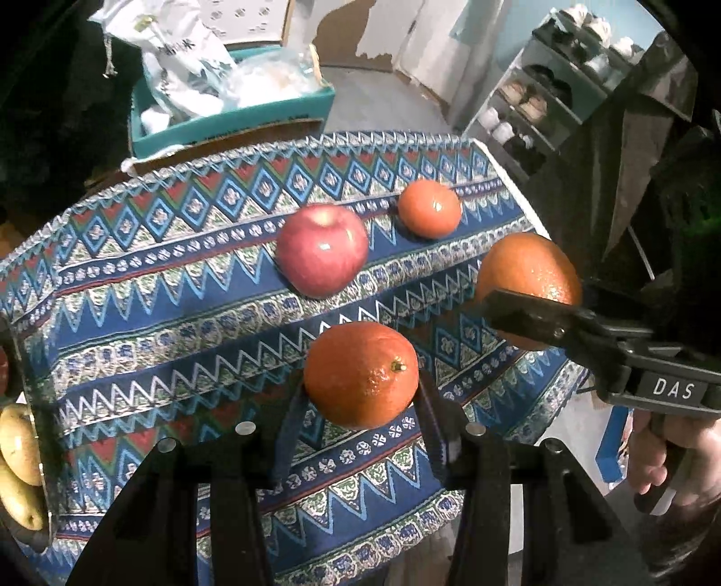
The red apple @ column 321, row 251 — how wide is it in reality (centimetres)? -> 7.0 cm
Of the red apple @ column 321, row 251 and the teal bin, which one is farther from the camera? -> the teal bin
